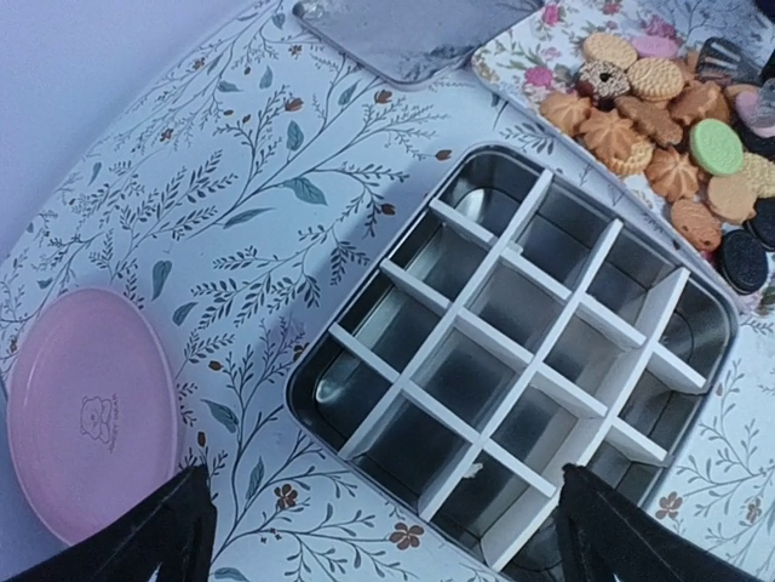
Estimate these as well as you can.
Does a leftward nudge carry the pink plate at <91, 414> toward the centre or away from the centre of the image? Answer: away from the centre
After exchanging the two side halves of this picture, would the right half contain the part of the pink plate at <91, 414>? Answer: yes
